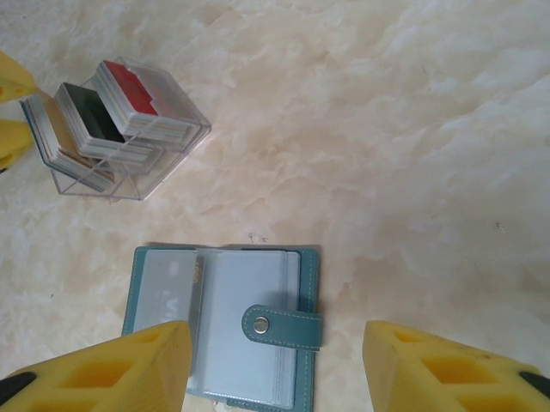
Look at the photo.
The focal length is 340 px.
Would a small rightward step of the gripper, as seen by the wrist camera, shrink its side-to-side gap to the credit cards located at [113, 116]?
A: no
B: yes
A
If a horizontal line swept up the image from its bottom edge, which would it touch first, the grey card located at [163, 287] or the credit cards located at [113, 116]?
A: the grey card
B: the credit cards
A
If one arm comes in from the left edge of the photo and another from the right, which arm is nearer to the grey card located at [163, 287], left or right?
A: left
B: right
A
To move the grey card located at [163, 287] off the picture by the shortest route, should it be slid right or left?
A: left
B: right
A
